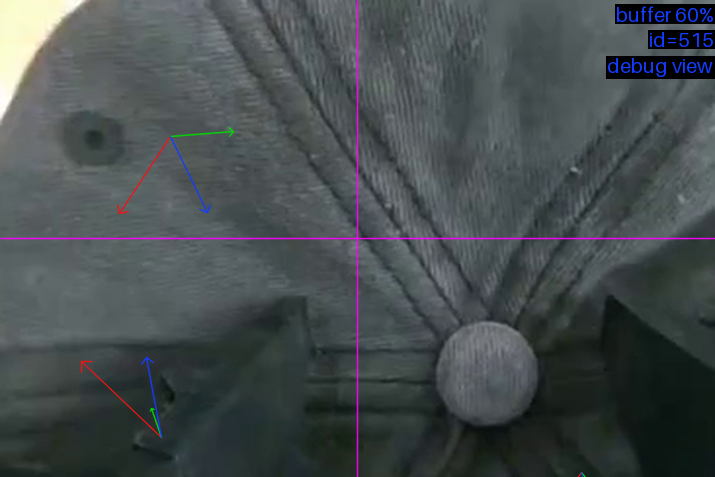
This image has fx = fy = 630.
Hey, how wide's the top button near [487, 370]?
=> 1.7 cm
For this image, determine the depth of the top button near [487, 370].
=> 10.2 cm
